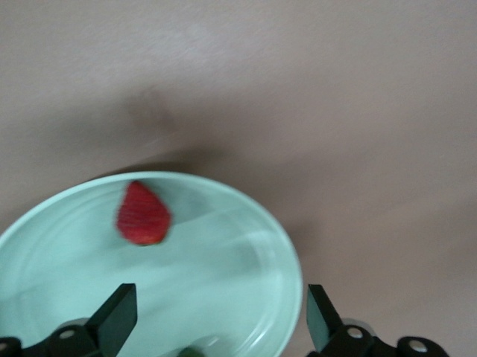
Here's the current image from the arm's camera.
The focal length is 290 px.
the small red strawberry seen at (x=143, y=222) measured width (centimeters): 2.8
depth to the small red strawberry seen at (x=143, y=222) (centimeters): 15.7
